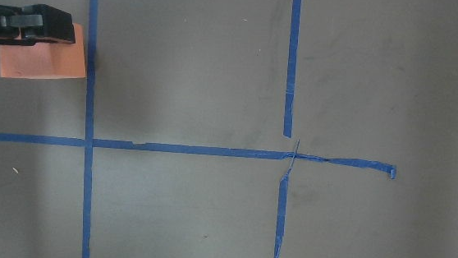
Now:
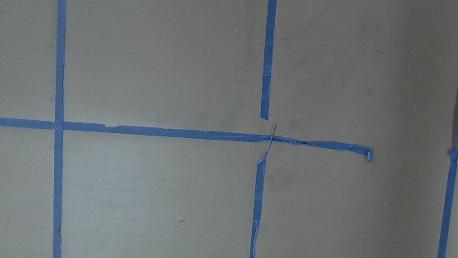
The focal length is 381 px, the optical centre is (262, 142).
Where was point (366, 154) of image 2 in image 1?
[389, 171]
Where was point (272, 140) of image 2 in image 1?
[294, 158]
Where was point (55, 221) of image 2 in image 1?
[84, 235]
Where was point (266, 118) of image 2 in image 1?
[289, 136]
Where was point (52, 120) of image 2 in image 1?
[83, 137]
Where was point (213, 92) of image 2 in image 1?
[237, 110]
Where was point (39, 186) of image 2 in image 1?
[70, 201]
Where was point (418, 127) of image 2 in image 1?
[442, 145]
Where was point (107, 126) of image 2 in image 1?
[134, 143]
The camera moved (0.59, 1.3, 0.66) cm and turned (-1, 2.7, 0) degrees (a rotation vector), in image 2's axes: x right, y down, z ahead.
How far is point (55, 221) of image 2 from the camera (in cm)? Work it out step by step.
In image 1: (84, 235)
Lens distortion: small
Corrected for the turn = (84, 235) rotated by (1, -2.7, 0) degrees = (62, 230)
Parallax in y = 230 - 221 = 9 px, too small to triangulate
Estimated depth ≈ 46.7 cm
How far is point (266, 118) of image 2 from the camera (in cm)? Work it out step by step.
In image 1: (289, 136)
Lens distortion: small
Corrected for the turn = (289, 136) rotated by (1, -2.7, 0) degrees = (271, 129)
Parallax in y = 129 - 118 = 11 px
Pixels from centre = 129 - 142 = -13 px
Depth = (focal length · move down - pixels from centre · move ahead) / parallax = (381 · 1.3 - (-13) · 0.66) / 11 = (495.3 - (-8.58)) / 11 = 503.88 / 11 = 45.8 cm
